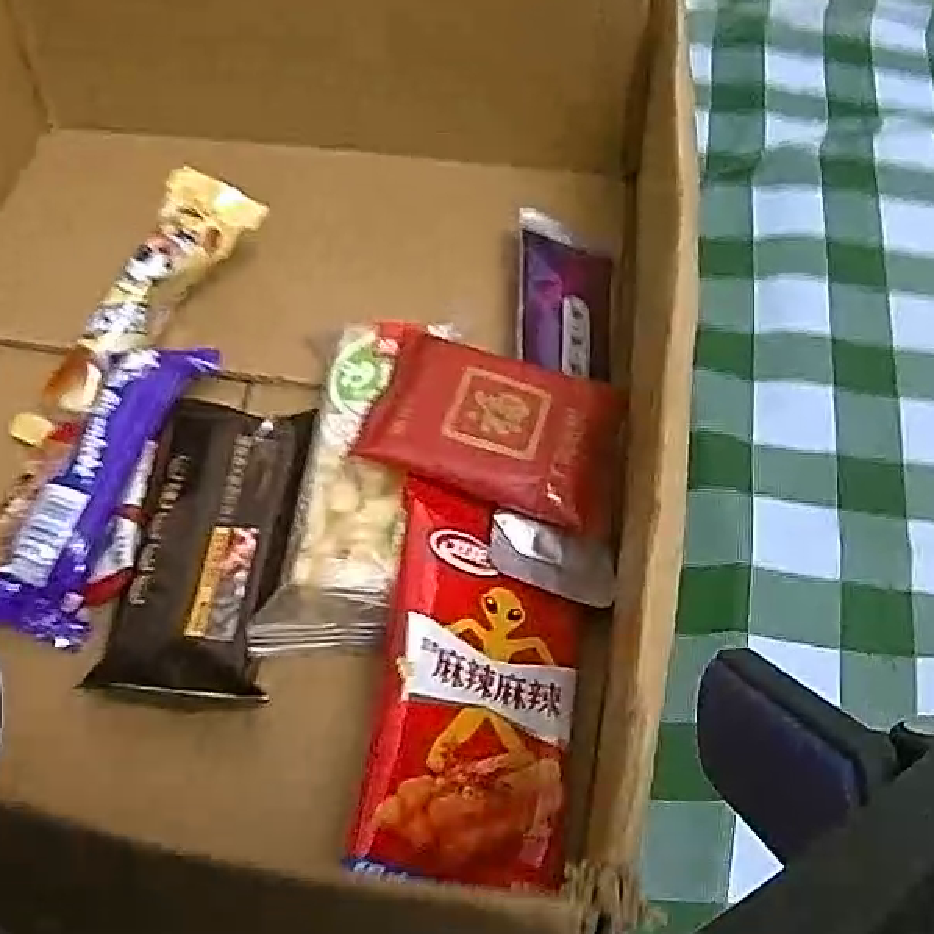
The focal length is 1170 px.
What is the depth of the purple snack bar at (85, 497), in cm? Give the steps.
Real span ≈ 9.8 cm
Edge pixels: (20, 630), (160, 349)
Span in the image = √((160 - 20)² + (630 - 349)²) = 314 px
Depth = focal length · real span / span in the image = 1170 · 9.8 / 314 = 36.5 cm
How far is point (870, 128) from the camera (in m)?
0.509
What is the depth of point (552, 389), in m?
0.350
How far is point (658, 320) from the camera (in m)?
0.312
